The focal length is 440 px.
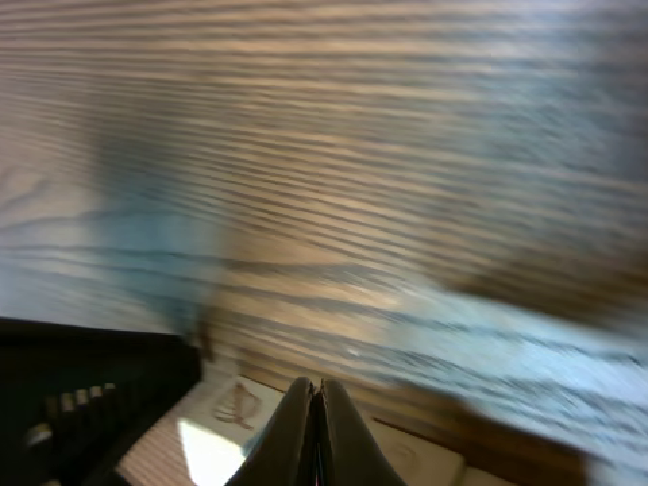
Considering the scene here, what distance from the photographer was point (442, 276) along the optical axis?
11.0 centimetres

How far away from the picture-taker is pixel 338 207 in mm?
121

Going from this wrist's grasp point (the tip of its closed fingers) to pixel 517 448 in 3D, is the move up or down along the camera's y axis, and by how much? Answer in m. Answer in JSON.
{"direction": "down", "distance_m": 0.019}

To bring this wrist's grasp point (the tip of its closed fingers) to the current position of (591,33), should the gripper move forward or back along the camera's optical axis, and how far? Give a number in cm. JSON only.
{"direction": "back", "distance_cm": 1.7}

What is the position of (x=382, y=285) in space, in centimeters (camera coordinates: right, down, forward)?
(1.6, 1.2, 12.1)

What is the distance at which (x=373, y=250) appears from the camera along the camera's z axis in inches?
4.68

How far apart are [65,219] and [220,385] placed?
0.12 metres

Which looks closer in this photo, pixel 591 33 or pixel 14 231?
pixel 591 33

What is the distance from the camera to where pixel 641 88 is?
77 mm

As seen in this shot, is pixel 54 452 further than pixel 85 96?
No

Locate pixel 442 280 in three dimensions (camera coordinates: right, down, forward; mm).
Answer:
(30, 9, 110)

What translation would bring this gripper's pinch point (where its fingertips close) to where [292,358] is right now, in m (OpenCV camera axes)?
(-0.009, 0.006, 0.057)

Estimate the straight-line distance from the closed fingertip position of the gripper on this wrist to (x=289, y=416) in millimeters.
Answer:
23

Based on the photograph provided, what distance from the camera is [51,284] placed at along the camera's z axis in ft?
0.83

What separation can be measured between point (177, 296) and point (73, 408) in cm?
5.5

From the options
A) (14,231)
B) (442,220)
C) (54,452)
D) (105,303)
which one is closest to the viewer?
(442,220)

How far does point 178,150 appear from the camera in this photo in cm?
15.1

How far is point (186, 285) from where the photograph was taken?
17.5cm

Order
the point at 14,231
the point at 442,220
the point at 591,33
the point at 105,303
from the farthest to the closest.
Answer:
the point at 14,231, the point at 105,303, the point at 442,220, the point at 591,33

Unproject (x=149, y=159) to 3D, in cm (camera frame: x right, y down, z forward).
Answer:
(-6.5, -3.1, 16.2)

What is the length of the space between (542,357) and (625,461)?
0.093 feet

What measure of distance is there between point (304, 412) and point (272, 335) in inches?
3.20

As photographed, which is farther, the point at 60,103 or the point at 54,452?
the point at 60,103

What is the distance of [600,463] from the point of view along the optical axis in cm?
10.2

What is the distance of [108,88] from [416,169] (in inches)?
4.93

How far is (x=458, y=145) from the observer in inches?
3.84
